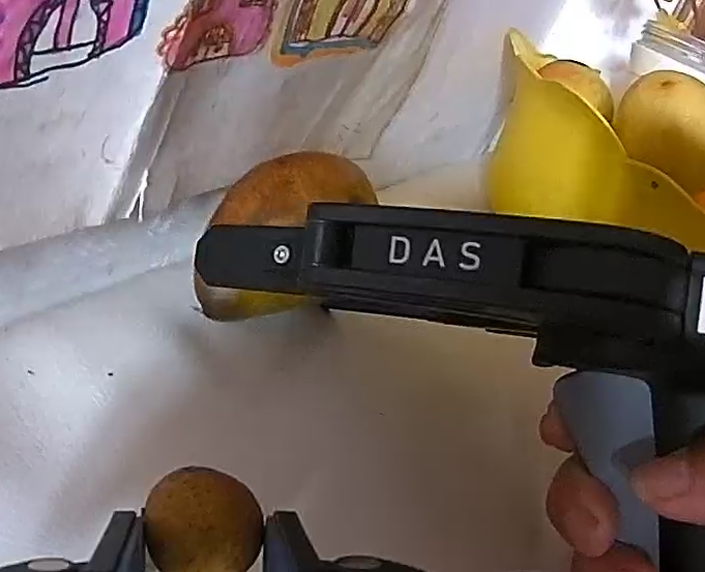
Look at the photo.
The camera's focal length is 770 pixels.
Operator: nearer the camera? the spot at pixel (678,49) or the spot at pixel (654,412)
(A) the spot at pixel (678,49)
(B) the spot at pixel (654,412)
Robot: (B)
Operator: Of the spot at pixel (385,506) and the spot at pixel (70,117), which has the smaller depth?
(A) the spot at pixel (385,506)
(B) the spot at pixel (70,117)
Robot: (B)
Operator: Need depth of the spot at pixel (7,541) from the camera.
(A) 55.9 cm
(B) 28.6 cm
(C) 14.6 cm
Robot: (C)
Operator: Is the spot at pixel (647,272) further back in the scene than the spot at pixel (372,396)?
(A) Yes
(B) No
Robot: (B)
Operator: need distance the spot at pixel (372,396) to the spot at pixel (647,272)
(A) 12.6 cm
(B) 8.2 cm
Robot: (A)
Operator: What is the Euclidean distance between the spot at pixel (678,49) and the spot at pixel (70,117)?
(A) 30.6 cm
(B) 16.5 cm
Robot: (A)
